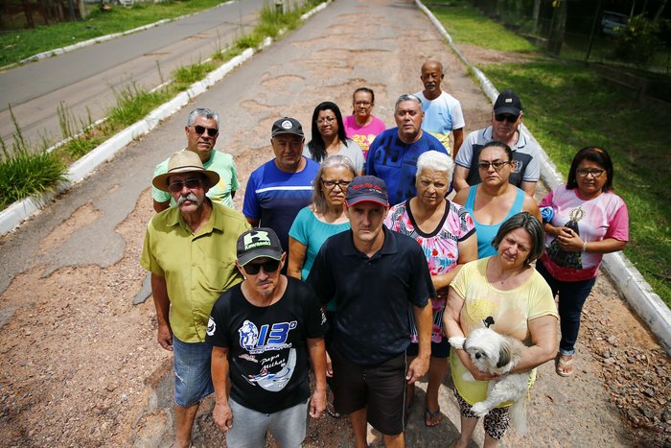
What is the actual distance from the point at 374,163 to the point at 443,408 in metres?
2.00

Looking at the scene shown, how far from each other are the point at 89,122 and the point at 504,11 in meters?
20.2

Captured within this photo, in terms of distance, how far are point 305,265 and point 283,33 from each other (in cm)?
1450

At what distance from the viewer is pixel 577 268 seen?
317 centimetres

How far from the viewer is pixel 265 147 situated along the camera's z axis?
715 centimetres

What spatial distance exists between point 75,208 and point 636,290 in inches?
263

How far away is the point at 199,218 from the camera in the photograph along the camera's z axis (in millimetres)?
2529

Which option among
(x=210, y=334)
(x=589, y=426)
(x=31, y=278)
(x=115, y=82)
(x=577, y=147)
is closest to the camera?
(x=210, y=334)

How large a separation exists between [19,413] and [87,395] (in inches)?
17.8

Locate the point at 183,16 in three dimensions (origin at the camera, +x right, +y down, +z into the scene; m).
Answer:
(-7.88, -10.74, 21.92)

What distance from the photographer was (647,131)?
774 centimetres

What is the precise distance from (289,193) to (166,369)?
6.03 feet

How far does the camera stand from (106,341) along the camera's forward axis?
3797 millimetres

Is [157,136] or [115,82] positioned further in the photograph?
[115,82]

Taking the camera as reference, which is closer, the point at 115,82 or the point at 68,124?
the point at 68,124

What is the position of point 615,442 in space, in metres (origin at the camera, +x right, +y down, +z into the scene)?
(1.93, 1.51, 2.91)

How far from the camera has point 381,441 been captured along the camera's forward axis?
117 inches

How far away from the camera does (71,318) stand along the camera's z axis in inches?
159

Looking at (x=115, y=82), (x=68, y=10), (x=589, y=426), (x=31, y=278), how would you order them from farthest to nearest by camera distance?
1. (x=68, y=10)
2. (x=115, y=82)
3. (x=31, y=278)
4. (x=589, y=426)

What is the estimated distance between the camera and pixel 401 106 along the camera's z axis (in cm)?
343

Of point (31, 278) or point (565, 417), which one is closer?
point (565, 417)

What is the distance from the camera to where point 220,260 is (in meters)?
2.48

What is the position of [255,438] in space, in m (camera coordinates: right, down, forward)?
(-0.46, 1.24, 2.44)
